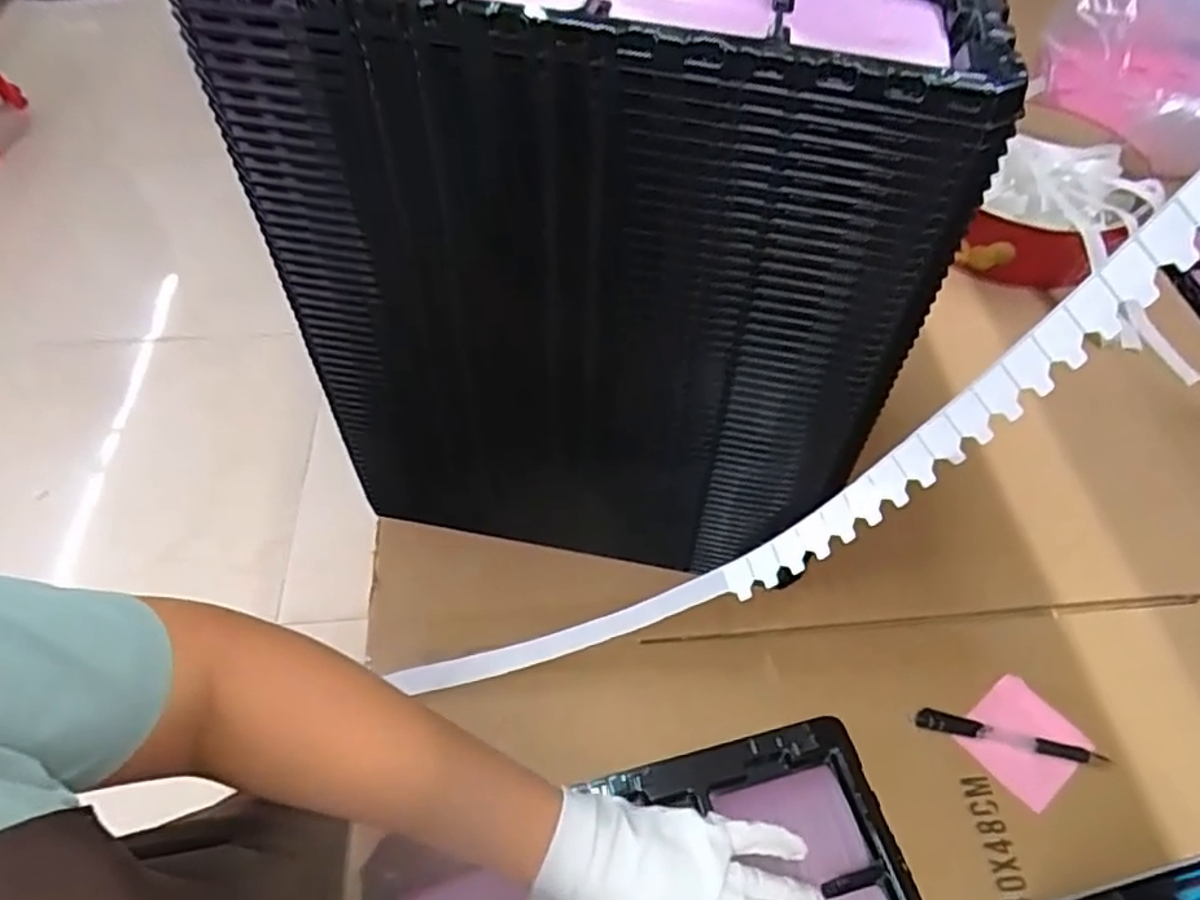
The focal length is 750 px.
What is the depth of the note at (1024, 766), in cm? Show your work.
Edges: (976, 702), (1070, 782)
Real size across the view ≈ 9.1 cm
Apparent size = √((1070 - 976)² + (782 - 702)²) = 123 px
Depth = focal length × real size / apparent size = 750 × 9.1 / 123 = 55.5 cm
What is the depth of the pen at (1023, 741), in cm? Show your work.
Edges: (914, 718), (1108, 761)
Real size across the view ≈ 14.6 cm
Apparent size = √((1108 - 914)² + (761 - 718)²) = 199 px
Depth = focal length × real size / apparent size = 750 × 14.6 / 199 = 55.0 cm
